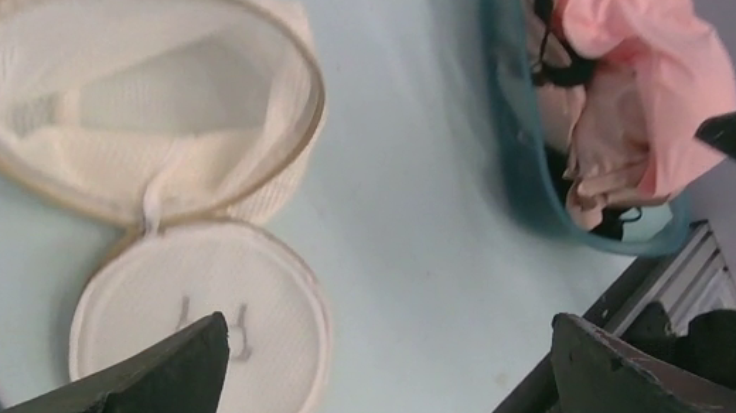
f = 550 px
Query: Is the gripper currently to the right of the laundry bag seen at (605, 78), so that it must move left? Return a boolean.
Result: False
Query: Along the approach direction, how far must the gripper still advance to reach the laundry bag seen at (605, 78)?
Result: 36.1 cm or so.
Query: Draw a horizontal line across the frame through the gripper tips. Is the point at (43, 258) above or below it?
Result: The point at (43, 258) appears above the gripper tips in the frame.
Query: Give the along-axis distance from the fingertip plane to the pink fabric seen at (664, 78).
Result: The pink fabric seen at (664, 78) is 34.6 cm ahead.
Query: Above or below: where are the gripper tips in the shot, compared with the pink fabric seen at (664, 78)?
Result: In the shot, the gripper tips are below the pink fabric seen at (664, 78).
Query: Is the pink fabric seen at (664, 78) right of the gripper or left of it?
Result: Should be right.
